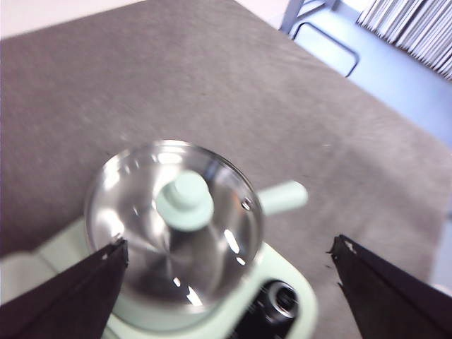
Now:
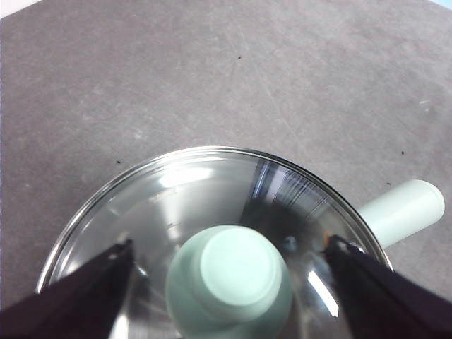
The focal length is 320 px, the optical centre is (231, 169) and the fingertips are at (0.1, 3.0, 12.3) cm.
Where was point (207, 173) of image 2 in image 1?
[178, 159]
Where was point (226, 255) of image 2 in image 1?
[186, 181]
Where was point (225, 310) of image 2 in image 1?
[183, 200]
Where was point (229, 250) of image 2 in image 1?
[187, 180]
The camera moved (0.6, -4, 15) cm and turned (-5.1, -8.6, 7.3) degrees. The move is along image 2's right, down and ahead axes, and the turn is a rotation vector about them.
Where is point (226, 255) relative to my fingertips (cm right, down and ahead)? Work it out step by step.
Same point in image 1: (186, 181)
Lens distortion: small
Without the rotation = (186, 181) rotated by (5.1, 8.6, -7.3) degrees = (234, 155)
Parallax in y = 155 - 255 = -100 px
Pixels from centre = 155 - 169 = -14 px
Depth = (focal length * move down - pixels from centre * move ahead) / parallax = (320 * (-4) - (-14) * 15) / (-100) = (-1280 - (-210)) / (-100) = -1070 / (-100) = 10.7 cm
Right of the camera = (x - centre x) * depth / focal length = (226 - 231) * 10.7 / 320 = -0.2 cm
Down from the camera = (y - centre y) * depth / focal length = (255 - 169) * 10.7 / 320 = 2.9 cm
From the fingertips = (right, down, depth) - fingertips = (-0.2, 2.9, 10.7) - (0.1, 3.0, 12.3) = (-0.3, -0.1, -1.6) cm
Between the fingers? yes
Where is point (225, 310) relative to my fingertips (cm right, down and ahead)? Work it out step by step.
Same point in image 1: (183, 200)
Lens distortion: small
Without the rotation = (183, 200) rotated by (5.1, 8.6, -7.3) degrees = (234, 174)
Parallax in y = 174 - 310 = -136 px
Pixels from centre = 174 - 169 = 5 px
Depth = (focal length * move down - pixels from centre * move ahead) / parallax = (320 * (-4) - 5 * 15) / (-136) = (-1280 - 75) / (-136) = -1355 / (-136) = 10.0 cm
Right of the camera = (x - centre x) * depth / focal length = (225 - 231) * 10.0 / 320 = -0.2 cm
Down from the camera = (y - centre y) * depth / focal length = (310 - 169) * 10.0 / 320 = 4.4 cm
From the fingertips = (right, down, depth) - fingertips = (-0.2, 4.4, 10.0) - (0.1, 3.0, 12.3) = (-0.3, 1.4, -2.3) cm
Between the fingers? maybe
